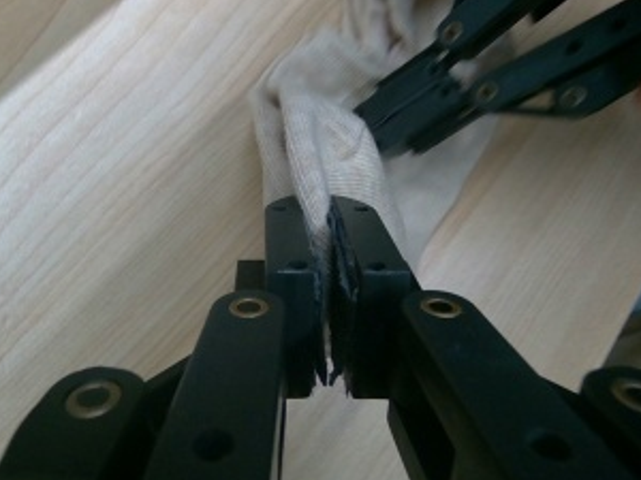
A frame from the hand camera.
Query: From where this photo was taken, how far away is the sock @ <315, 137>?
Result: ~12.8 cm
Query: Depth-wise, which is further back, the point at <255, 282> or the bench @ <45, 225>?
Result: the bench @ <45, 225>
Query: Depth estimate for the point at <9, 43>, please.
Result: ~14.9 cm
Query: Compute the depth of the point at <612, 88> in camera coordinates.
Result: ~12.9 cm
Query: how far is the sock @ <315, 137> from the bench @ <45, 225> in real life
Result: ~9.1 cm
